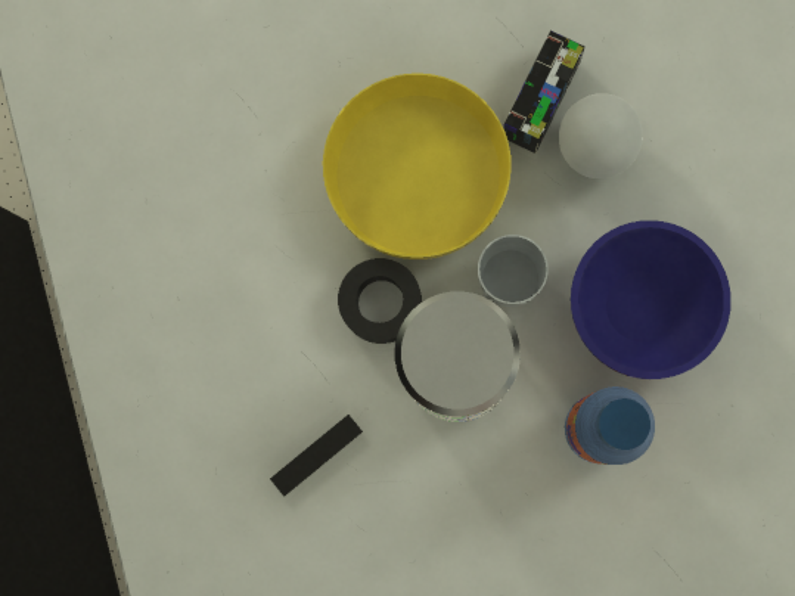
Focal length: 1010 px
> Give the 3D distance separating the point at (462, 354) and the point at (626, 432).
10.6cm
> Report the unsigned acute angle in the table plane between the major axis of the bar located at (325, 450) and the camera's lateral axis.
39°
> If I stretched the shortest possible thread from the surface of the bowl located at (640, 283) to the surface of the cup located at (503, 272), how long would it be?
1.7cm
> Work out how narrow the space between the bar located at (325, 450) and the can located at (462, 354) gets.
4.1cm
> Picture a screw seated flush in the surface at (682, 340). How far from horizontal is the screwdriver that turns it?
49°
